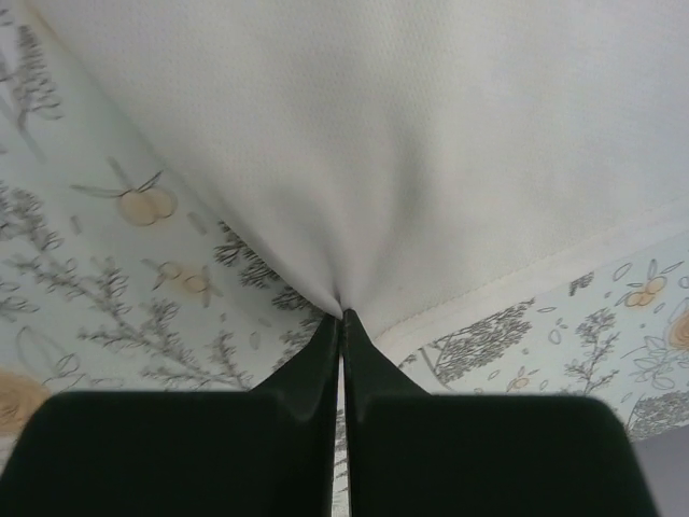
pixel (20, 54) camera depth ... 9.0 centimeters
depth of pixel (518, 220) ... 14.1 centimeters
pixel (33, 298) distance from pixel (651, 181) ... 20.3 centimeters
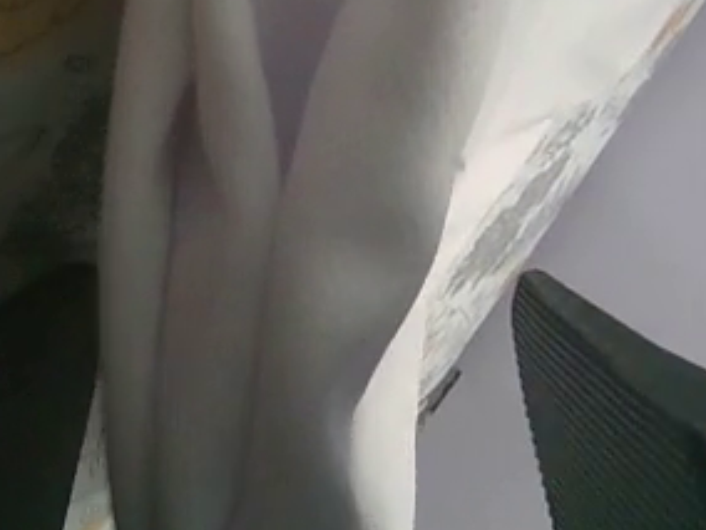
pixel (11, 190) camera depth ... 12.0 centimeters
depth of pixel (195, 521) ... 11.1 centimeters
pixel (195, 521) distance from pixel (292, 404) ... 1.7 centimeters
